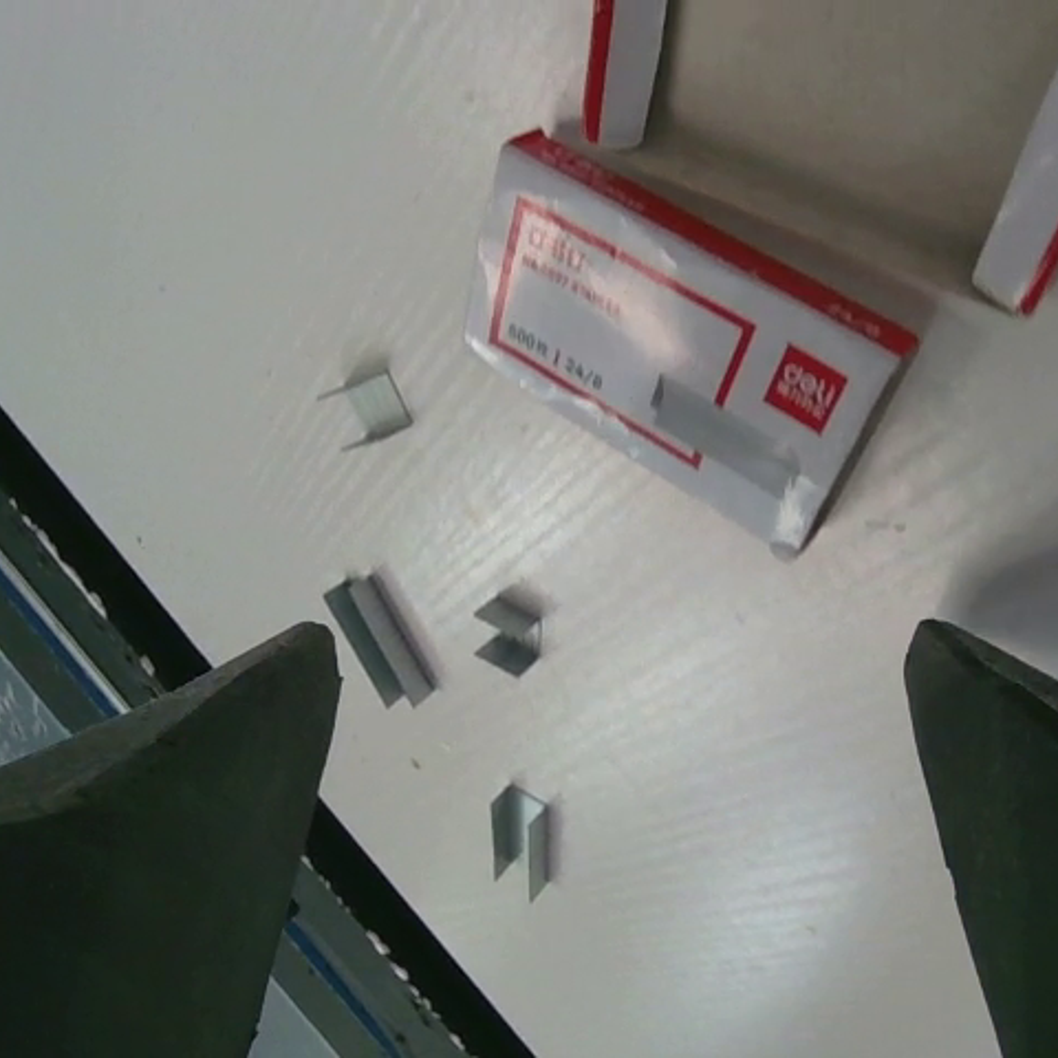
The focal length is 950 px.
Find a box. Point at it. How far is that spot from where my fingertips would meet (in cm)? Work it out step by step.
Where the fingertips would meet: at (620, 639), depth ~ 14.9 cm
Box: at (697, 351), depth ~ 14.0 cm
Ahead = object depth - fingertip depth = 14.0 - 14.9 = -0.9 cm
Right of the fingertips ~ 1.1 cm
Down from the fingertips ~ -4.3 cm
Straight-line distance = sqrt(ahead**2 + right**2 + down**2) = sqrt((-0.9)**2 + 1.1**2 + (-4.3)**2) = 4.5 cm
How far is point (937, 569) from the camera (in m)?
0.149
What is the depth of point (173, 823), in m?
0.094
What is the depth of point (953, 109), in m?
0.116
